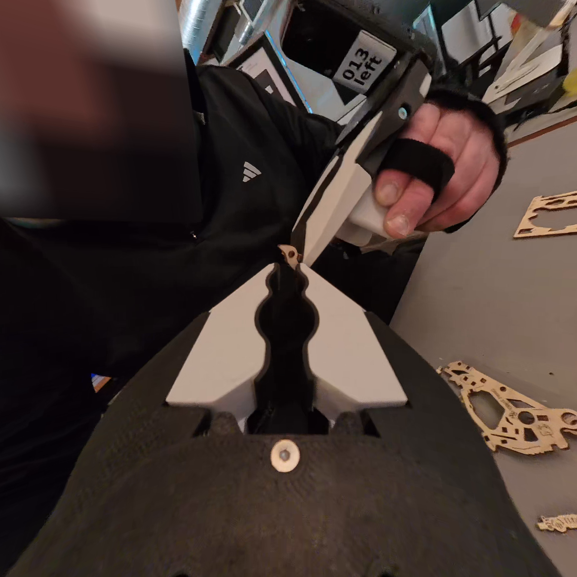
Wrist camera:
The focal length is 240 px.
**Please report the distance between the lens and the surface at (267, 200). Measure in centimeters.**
approx. 32.9 centimeters

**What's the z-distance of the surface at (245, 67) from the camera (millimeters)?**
approx. 721 millimeters

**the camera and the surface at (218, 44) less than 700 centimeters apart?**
yes

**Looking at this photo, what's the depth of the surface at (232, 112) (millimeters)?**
approx. 329 millimeters

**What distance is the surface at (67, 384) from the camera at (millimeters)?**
approx. 270 millimeters

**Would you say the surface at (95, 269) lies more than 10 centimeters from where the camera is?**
yes

